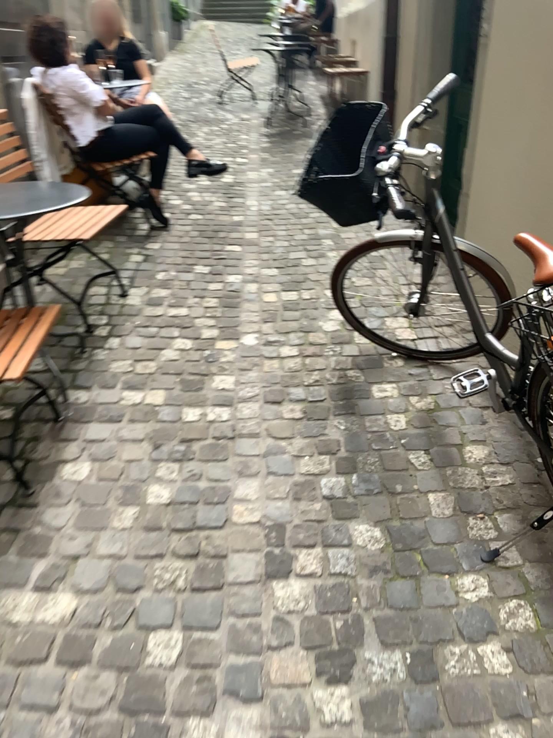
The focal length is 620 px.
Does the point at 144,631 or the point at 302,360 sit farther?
the point at 302,360

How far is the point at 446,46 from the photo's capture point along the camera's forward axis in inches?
143

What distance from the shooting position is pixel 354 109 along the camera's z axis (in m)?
2.13

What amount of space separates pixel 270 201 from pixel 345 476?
2.85m

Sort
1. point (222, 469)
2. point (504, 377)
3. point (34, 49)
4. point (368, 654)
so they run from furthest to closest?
1. point (34, 49)
2. point (222, 469)
3. point (504, 377)
4. point (368, 654)

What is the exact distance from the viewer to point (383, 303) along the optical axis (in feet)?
9.55

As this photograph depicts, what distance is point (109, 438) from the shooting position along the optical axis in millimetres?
2236

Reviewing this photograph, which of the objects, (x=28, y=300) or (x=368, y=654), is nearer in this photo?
(x=368, y=654)

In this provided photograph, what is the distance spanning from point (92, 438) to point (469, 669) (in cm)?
143

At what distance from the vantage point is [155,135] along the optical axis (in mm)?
3828

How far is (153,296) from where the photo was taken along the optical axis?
3184 millimetres

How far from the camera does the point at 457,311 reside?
2424mm

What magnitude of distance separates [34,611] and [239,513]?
2.10 ft

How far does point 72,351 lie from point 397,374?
4.62ft

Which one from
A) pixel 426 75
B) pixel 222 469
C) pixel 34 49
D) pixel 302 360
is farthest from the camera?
pixel 426 75

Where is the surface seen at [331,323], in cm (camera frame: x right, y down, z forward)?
(27, -18, 295)

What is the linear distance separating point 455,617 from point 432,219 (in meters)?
1.19

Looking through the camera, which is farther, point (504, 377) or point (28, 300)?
point (28, 300)

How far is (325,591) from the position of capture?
67.0 inches

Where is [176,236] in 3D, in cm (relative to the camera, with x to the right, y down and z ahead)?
(-63, -79, 390)

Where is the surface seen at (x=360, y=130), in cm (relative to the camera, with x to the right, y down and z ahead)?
(29, -78, 209)

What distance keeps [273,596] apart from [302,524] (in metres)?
0.27

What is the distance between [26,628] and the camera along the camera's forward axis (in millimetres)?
1593
